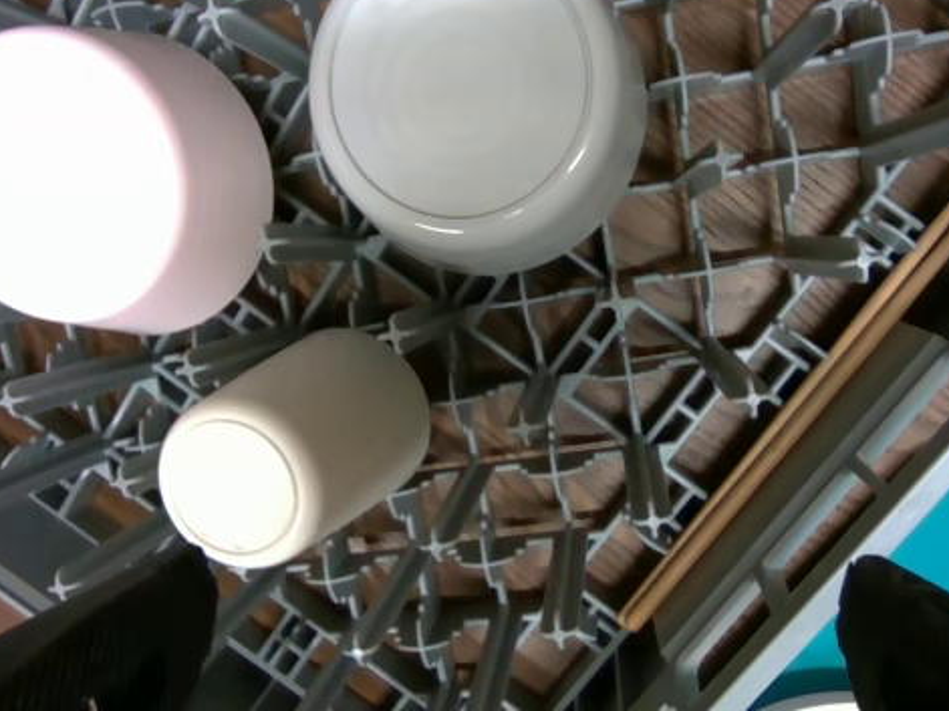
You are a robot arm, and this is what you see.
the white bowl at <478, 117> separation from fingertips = 149 mm
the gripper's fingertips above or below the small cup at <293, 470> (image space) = below
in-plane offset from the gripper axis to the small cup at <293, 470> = left 71 mm, down 48 mm
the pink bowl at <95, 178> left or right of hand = left
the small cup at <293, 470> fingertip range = 126 mm
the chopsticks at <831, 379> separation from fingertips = 220 mm
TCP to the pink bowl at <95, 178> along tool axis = 149 mm
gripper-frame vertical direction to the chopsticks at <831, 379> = down
